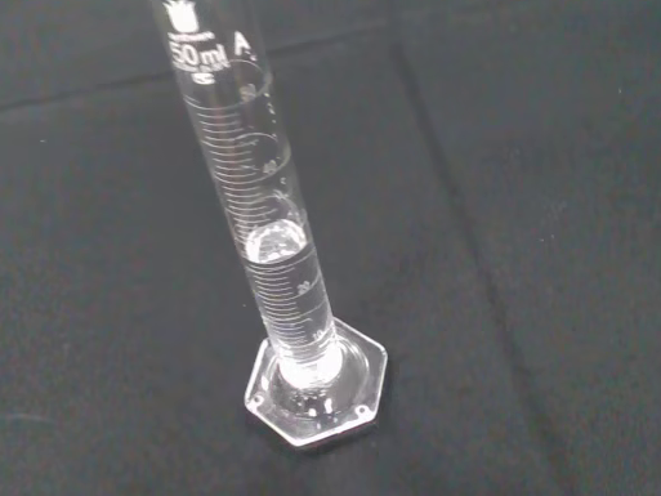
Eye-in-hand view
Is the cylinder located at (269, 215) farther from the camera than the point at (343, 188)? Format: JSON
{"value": false}
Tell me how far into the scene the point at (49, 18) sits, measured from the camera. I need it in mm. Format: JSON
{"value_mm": 616}
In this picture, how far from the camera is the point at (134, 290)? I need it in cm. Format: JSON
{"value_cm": 39.3}
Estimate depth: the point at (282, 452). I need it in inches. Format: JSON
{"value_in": 12.5}
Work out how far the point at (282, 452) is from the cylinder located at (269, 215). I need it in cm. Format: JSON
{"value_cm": 11.1}
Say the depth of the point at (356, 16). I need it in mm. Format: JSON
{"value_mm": 546}
